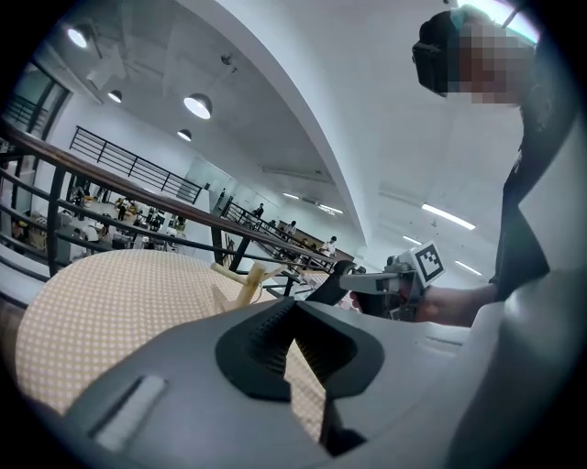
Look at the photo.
(1) What's the distance from my viewpoint to the point at <291, 217>?
A. 4.40 m B. 17.20 m C. 10.92 m D. 6.93 m
Solution: D. 6.93 m
(2) How far from the camera would you say the point at <276, 207> is?
A. 7.02 m B. 3.78 m
Solution: A. 7.02 m
(3) How far from the camera would you say the point at <404, 160> is?
A. 5.21 m B. 2.37 m
Solution: B. 2.37 m
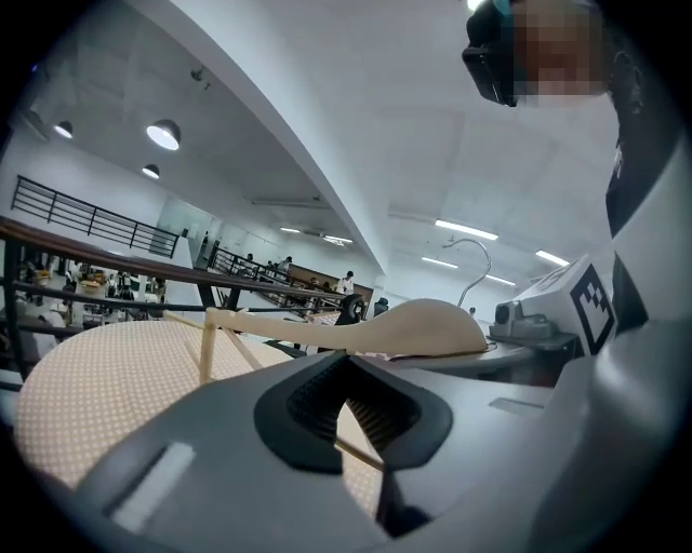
(4) What's the distance from my viewpoint to the point at <354, 212>?
A. 15.71 m B. 4.47 m C. 2.38 m D. 8.38 m
Solution: C. 2.38 m
(5) How far from the camera would you say the point at <390, 219> is?
A. 2.95 m B. 4.72 m
Solution: B. 4.72 m
(6) How far from the camera would you say the point at <296, 153> is?
A. 1.24 m B. 2.53 m
Solution: A. 1.24 m
